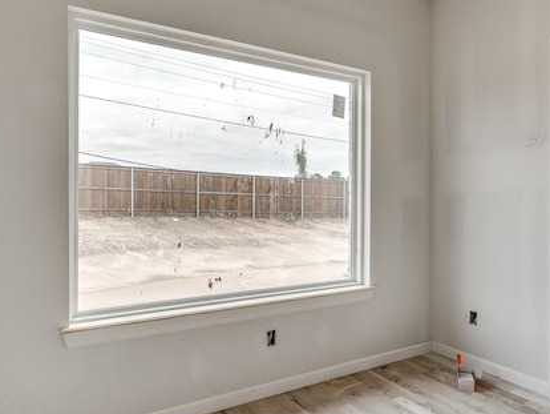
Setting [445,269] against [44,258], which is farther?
[445,269]

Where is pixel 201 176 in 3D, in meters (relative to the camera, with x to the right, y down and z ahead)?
(-0.44, -0.18, 2.35)

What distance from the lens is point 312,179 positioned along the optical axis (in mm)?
2802

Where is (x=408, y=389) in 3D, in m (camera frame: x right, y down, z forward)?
(0.86, 1.18, 2.58)

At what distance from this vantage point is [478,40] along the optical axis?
9.54ft

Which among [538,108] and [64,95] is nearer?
[64,95]

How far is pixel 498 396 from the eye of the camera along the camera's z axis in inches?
98.8

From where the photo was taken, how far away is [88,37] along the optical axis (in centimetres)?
202

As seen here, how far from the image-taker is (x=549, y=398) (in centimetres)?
247

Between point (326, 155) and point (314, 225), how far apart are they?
511 mm

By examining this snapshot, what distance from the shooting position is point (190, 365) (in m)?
2.20

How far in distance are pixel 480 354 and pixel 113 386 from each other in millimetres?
2484

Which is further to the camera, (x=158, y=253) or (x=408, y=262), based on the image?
(x=408, y=262)

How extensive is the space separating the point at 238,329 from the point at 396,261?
4.51 feet

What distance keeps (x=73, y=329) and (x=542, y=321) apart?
2.74 meters

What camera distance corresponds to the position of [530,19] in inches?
103

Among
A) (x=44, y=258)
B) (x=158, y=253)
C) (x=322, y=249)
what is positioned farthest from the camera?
(x=322, y=249)

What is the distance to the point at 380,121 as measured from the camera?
9.72 feet

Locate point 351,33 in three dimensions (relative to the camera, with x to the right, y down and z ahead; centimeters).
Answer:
(53, -120, 281)

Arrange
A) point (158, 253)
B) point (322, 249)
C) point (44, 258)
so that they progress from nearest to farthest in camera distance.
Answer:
point (44, 258) → point (158, 253) → point (322, 249)

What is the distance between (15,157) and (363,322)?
238 centimetres

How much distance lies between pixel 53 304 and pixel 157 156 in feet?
3.03

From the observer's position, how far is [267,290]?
8.39 feet
